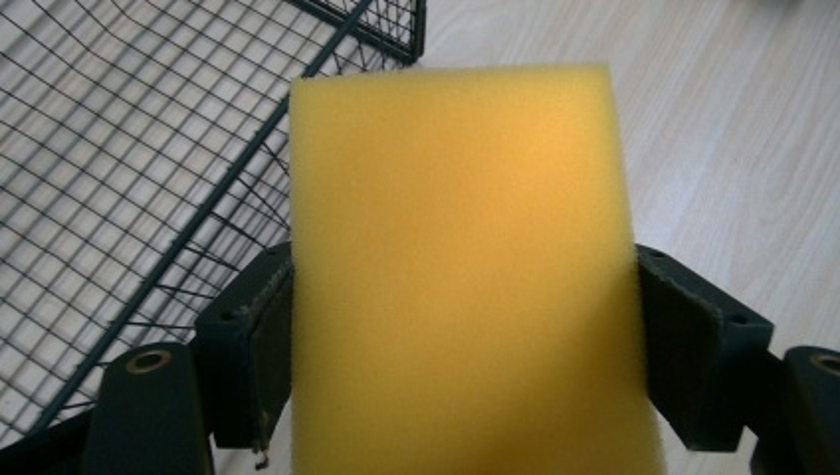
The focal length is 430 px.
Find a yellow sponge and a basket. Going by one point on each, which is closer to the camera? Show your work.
Yellow sponge: at (468, 365), depth: about 7.8 cm
Basket: at (143, 84), depth: about 21.8 cm
Comparison: 7.8 < 21.8
Answer: yellow sponge
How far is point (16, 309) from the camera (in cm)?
19.1
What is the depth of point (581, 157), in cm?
8.3
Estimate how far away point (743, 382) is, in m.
0.065
